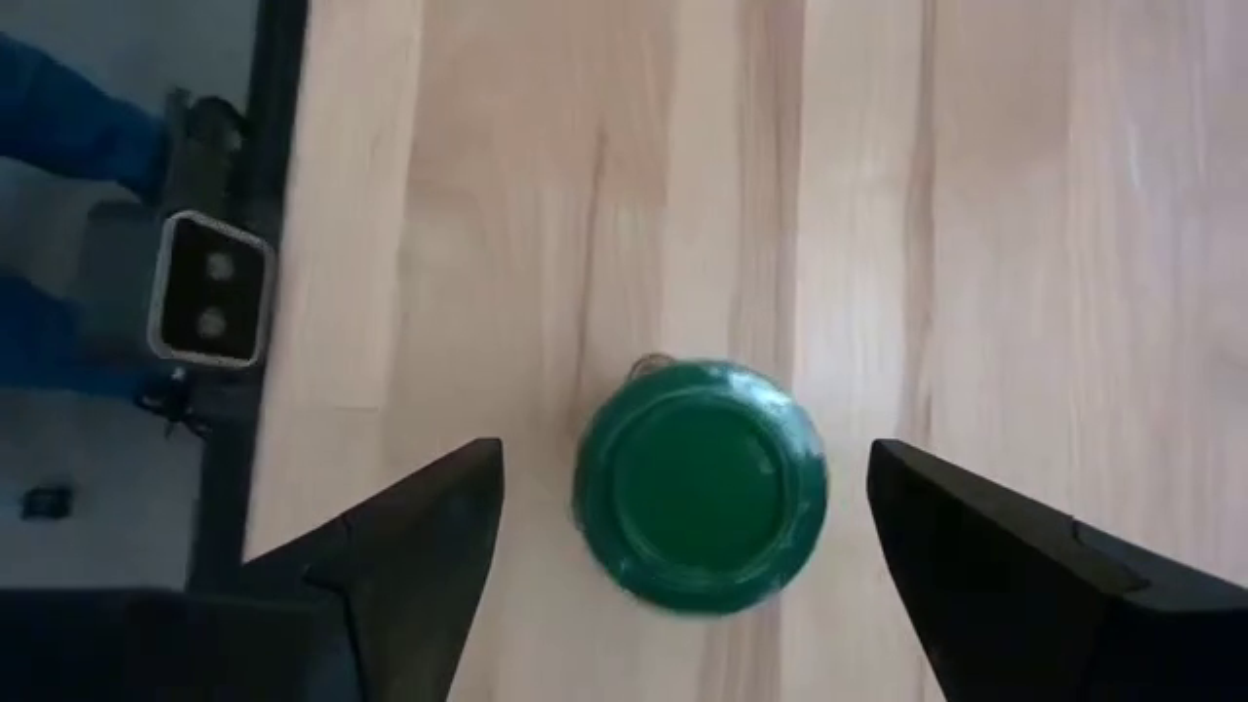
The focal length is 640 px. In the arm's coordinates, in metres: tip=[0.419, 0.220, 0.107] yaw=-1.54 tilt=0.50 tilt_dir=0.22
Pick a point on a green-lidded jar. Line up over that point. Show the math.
Green-lidded jar: at (701, 484)
Spot straight below the gripper: (689, 458)
Gap right in the picture ≈ 0.003 m
Gap up in the picture ≈ -0.004 m
Picture right, in the arm's axes = (cos(yaw), sin(yaw)) = (cos(-1.54), sin(-1.54)) = (0.031, -1.000)
Picture up, in the arm's axes = (-sin(yaw), cos(yaw)) = (1.000, 0.031)
Move = gap right × picture right + gap up × picture up = 0.003 × (0.031, -1.000) + (-0.004) × (1.000, 0.031) = (-0.004, -0.003) m
New position = tip + move = (0.419, 0.220) + (-0.004, -0.003) = (0.415, 0.217) m
Length of the move = √((-0.004)² + (-0.003)²) = 0.005 m
Lined up to begin with (within 0.02 m)? 0.005 < 0.02, so yes
